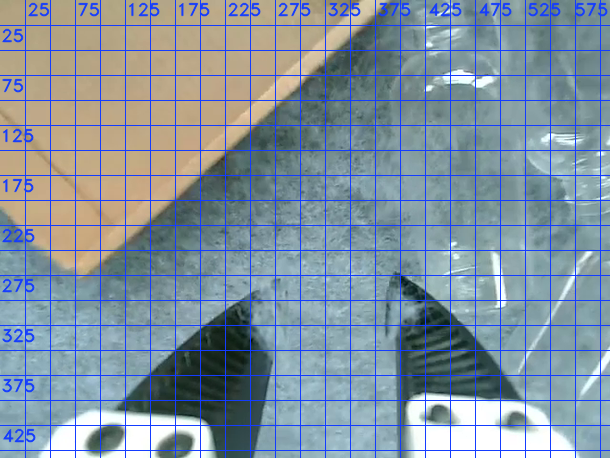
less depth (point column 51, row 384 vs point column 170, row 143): point column 170, row 143
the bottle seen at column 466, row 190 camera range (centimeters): 18.3
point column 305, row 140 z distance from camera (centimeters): 17.8
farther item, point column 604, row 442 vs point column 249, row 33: point column 604, row 442
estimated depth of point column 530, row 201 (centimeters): 18.4
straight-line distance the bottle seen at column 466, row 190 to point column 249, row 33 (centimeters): 10.9
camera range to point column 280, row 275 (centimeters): 19.3
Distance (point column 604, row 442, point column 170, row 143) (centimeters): 25.6
